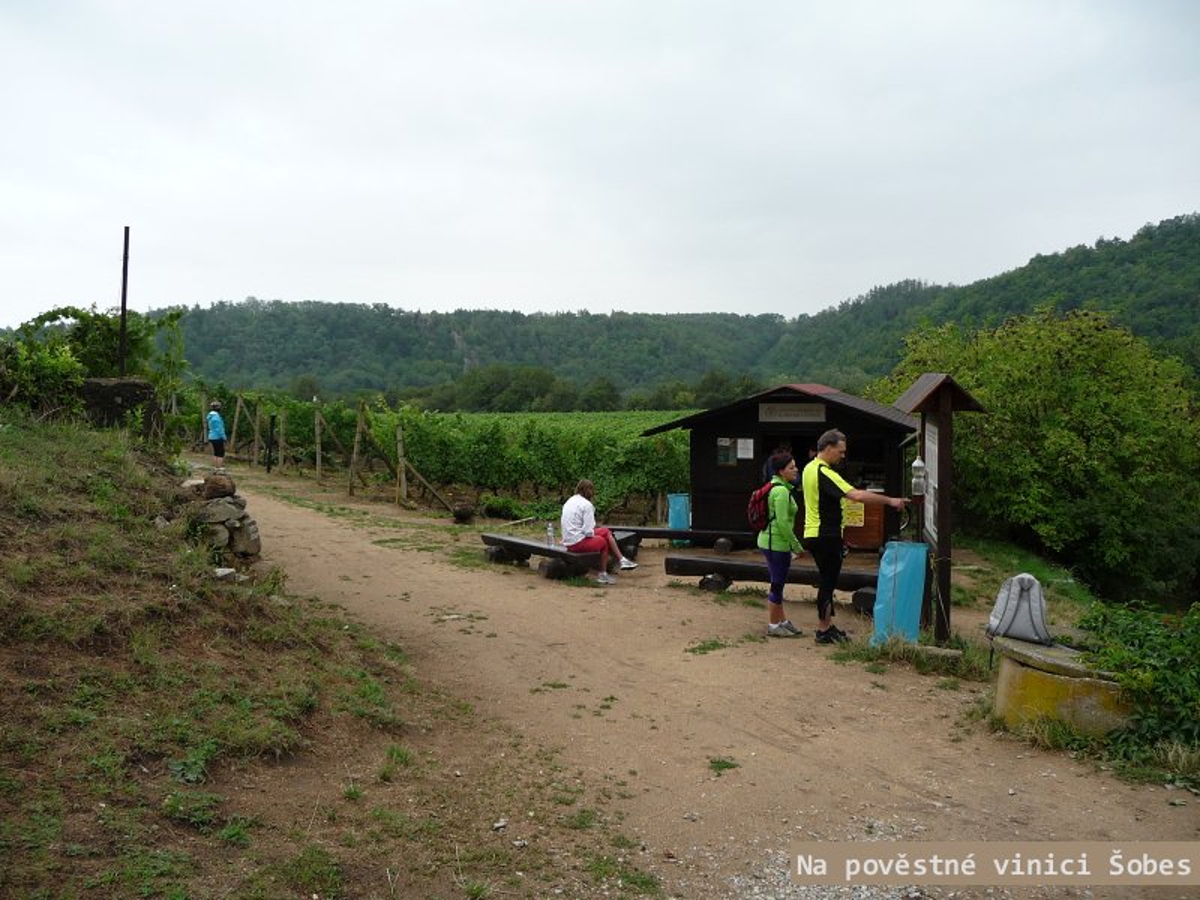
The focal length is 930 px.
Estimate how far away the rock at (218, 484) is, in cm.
896.9
